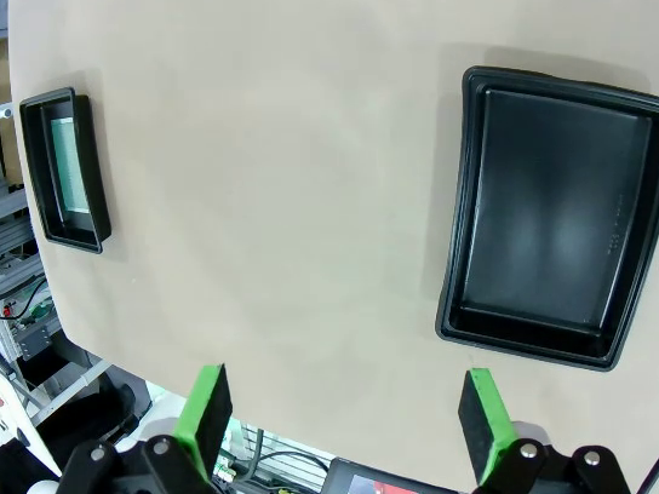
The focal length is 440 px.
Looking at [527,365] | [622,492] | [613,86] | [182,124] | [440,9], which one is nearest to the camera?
[622,492]

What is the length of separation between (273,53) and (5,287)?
153.1cm

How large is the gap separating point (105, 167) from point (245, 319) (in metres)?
0.23

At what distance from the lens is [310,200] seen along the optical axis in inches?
13.52

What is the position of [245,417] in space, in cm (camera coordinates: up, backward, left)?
(-20.7, -49.5, 10.3)

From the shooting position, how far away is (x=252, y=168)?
0.35 m

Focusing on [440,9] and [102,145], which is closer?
[440,9]

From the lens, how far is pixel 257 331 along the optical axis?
425 mm

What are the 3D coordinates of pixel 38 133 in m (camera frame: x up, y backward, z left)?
(0.144, -0.447, 0.366)

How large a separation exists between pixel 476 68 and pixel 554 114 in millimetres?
64

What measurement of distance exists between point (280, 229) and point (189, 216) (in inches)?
4.02

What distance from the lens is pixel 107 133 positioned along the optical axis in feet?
1.35

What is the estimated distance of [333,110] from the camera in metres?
0.31

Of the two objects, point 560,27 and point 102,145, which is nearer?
point 560,27

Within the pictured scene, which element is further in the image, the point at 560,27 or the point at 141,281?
the point at 141,281

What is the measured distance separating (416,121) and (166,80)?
229mm

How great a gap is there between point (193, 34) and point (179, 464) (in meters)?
0.34

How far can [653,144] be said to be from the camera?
21.5cm

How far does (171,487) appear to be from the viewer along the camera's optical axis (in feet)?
0.26

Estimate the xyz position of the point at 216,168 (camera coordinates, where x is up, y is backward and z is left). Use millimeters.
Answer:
(69, -370, 100)

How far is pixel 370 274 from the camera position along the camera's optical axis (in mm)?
347

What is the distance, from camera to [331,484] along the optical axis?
64.0 centimetres

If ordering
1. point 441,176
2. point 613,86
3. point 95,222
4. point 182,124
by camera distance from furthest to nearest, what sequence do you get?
point 95,222, point 182,124, point 441,176, point 613,86
